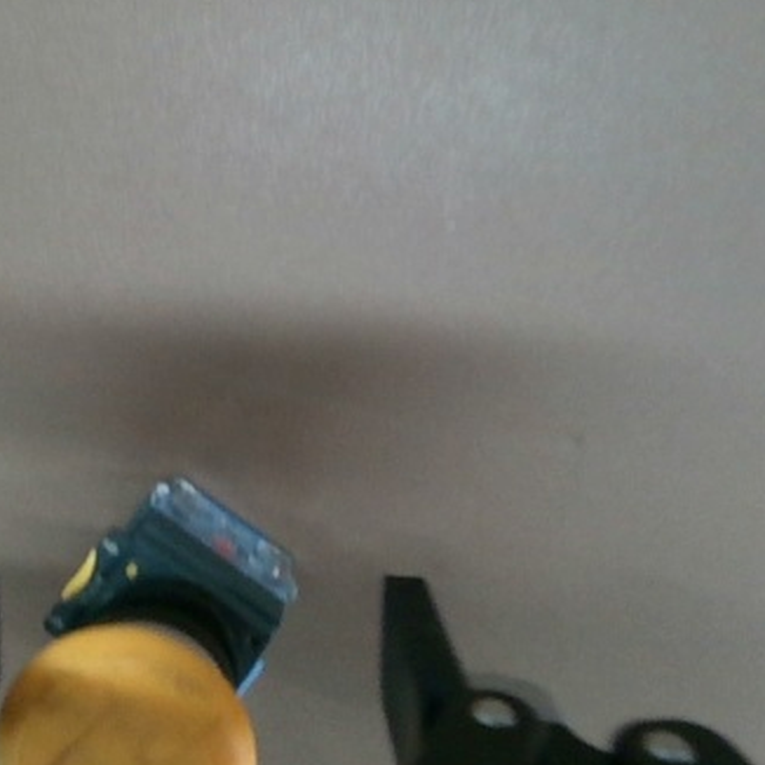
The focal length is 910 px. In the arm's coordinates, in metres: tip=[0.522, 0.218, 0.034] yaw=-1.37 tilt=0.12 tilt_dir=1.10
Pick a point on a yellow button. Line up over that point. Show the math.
Yellow button: at (125, 735)
Spot straight below the gripper: (194, 618)
Offset right in the image ~ -0.005 m
Offset up in the image ~ -0.003 m
Image right, in the arm's axes = (cos(yaw), sin(yaw)) = (cos(-1.37), sin(-1.37)) = (0.199, -0.980)
Image up, in the arm's axes = (-sin(yaw), cos(yaw)) = (0.980, 0.199)
Move = offset right * image right + offset up * image up = -0.005 * (0.199, -0.980) + (-0.003) * (0.980, 0.199) = (-0.004, 0.004) m
New position = tip + move = (0.522, 0.218) + (-0.004, 0.004) = (0.518, 0.222) m
Distance to move = sqrt((-0.004)**2 + 0.004**2) = 0.006 m
Already lined up (within 0.02 m)? 0.006 < 0.02, so yes
